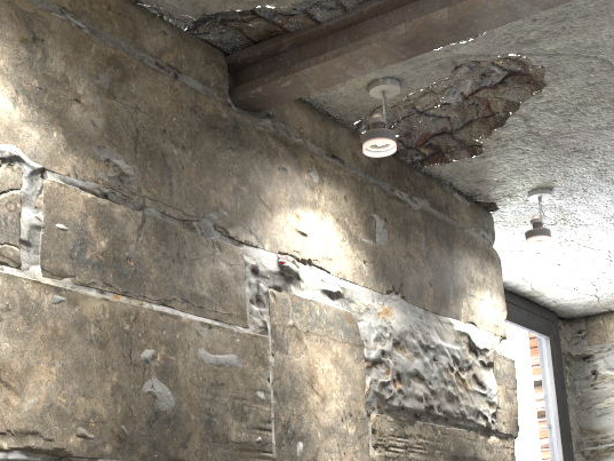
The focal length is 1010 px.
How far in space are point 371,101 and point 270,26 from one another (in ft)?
1.30

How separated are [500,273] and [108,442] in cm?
178

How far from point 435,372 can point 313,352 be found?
53cm

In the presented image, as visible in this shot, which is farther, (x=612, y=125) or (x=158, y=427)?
(x=612, y=125)

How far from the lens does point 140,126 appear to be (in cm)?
184

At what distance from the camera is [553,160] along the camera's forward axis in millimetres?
2794

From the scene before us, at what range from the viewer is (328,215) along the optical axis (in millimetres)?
2329

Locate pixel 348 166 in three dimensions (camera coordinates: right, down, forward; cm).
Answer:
(10, -15, 246)

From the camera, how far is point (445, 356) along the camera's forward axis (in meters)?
2.62

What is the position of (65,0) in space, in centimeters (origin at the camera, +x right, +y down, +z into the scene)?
(-41, -39, 176)

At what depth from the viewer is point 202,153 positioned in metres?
1.98

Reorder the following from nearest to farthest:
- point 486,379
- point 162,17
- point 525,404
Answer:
point 162,17
point 486,379
point 525,404

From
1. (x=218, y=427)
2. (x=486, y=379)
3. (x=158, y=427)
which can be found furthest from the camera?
(x=486, y=379)

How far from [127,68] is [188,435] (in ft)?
2.19

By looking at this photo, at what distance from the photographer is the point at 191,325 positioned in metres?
1.83

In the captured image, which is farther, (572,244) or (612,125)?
(572,244)

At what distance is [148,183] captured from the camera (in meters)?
1.83

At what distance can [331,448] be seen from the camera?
2124 millimetres

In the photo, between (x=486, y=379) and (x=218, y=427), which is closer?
(x=218, y=427)

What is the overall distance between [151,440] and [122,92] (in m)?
0.62

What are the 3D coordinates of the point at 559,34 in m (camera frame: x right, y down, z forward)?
(0.52, -0.40, 2.13)

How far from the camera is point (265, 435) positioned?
6.35ft

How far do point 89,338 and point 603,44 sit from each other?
126 centimetres
